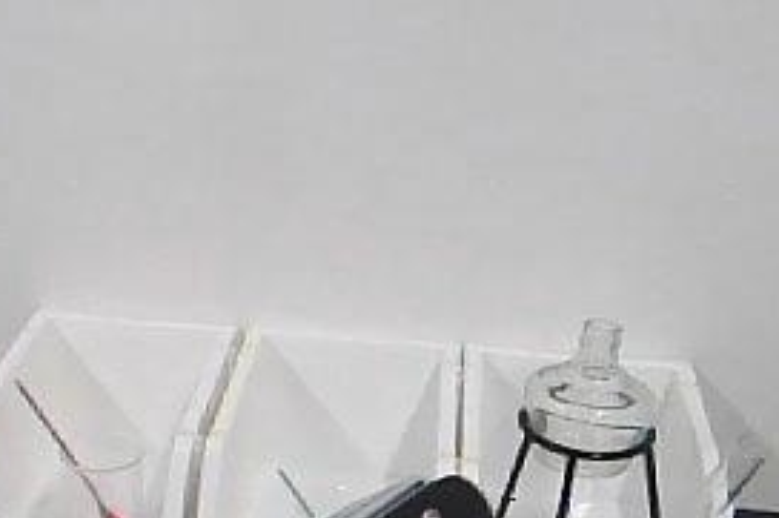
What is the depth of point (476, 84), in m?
0.937
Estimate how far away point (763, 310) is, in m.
0.970
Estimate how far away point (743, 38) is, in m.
0.905
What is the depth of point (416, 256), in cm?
98.8
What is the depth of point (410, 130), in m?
0.957
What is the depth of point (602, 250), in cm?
96.3
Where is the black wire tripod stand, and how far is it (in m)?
(645, 445), 0.953 m
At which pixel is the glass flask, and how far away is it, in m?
(588, 413), 0.847 m
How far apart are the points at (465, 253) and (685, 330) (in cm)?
16.4
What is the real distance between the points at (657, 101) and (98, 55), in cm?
37.7
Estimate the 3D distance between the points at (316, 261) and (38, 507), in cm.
26.7
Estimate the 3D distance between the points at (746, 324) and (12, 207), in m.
0.527
